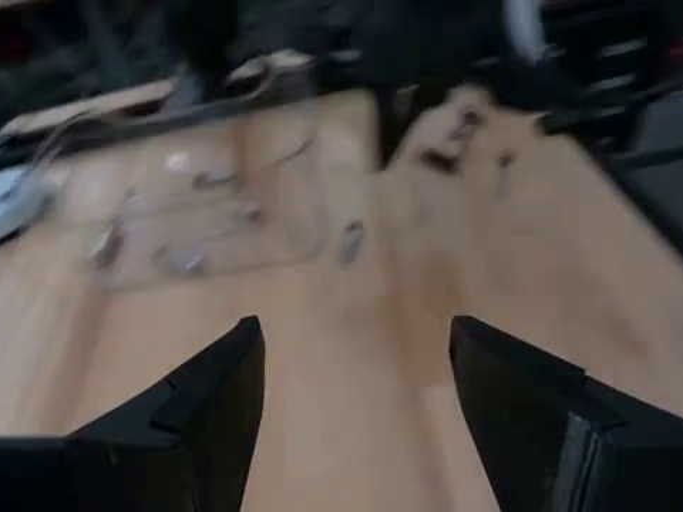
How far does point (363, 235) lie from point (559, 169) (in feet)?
0.617

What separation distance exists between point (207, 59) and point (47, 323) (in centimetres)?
36.3

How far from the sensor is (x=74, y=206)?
52.1 centimetres

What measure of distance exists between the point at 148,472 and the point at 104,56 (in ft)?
10.264

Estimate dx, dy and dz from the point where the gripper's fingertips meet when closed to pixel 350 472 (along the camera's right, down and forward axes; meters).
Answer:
(0.003, 0.108, 0.160)

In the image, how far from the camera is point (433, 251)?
38.4cm

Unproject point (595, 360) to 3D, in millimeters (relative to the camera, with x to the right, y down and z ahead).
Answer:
(158, 65, 297)

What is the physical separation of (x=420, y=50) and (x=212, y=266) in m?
0.253

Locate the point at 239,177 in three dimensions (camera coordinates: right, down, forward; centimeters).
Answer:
(-11.4, -8.8, 50.8)

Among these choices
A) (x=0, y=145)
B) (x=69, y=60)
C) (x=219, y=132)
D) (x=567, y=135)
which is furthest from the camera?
(x=69, y=60)

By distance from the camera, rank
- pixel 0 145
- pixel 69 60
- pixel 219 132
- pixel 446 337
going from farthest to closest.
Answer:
pixel 69 60 → pixel 0 145 → pixel 219 132 → pixel 446 337

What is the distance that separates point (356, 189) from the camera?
0.458 meters

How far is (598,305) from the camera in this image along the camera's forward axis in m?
0.325

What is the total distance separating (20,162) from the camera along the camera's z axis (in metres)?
0.611

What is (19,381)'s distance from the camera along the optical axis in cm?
35.3

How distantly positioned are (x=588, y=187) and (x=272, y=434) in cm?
32.9

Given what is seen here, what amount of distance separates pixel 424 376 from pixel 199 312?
18.9 centimetres

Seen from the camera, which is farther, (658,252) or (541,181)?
(541,181)

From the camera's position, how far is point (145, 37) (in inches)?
116.62

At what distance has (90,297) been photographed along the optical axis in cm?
41.0

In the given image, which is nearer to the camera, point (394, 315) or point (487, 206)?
point (394, 315)

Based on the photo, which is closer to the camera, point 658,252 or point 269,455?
point 269,455

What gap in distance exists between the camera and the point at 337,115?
56.6 cm

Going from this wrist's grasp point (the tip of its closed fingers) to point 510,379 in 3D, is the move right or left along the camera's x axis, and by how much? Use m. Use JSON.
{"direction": "right", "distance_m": 0.026}

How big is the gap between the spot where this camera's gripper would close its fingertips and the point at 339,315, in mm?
244

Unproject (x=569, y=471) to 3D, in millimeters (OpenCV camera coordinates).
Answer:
(32, 30, 65)

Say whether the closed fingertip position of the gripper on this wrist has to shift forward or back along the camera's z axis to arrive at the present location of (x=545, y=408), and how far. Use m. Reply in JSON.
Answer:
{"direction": "back", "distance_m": 0.040}
